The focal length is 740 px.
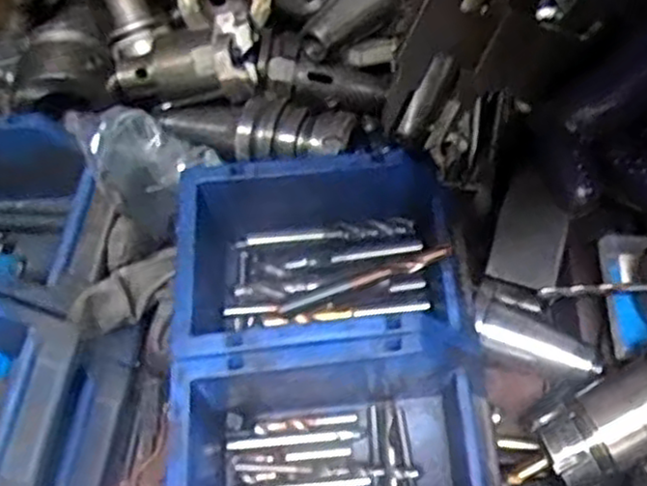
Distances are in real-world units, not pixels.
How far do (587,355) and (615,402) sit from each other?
4.1 cm

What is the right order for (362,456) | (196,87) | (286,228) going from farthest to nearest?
(196,87) → (286,228) → (362,456)

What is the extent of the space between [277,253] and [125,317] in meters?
0.09

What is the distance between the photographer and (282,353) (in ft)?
1.16

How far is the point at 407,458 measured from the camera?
1.273 feet

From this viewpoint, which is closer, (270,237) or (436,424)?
(436,424)

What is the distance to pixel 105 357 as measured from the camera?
1.510ft

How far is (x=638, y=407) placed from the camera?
382 millimetres

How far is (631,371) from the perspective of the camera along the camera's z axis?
39.0 centimetres

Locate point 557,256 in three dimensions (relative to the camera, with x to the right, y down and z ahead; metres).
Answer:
(0.149, 0.009, 0.458)

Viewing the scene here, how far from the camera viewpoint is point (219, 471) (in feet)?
1.30

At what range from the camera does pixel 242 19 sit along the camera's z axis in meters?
0.48

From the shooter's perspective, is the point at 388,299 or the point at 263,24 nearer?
the point at 388,299

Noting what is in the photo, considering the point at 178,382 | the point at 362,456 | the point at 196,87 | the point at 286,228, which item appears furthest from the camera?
the point at 196,87

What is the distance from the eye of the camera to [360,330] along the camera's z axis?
1.157ft

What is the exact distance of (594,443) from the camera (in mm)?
384

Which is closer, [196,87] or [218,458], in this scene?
[218,458]

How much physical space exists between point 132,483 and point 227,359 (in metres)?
0.15

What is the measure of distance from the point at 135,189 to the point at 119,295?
0.234 feet

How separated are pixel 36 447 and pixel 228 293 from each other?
0.12m

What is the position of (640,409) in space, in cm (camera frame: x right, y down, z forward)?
(17.0, 8.9, 38.1)

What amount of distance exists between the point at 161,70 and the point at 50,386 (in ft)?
0.69

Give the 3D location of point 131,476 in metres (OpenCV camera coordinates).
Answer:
(-0.113, 0.139, 0.460)
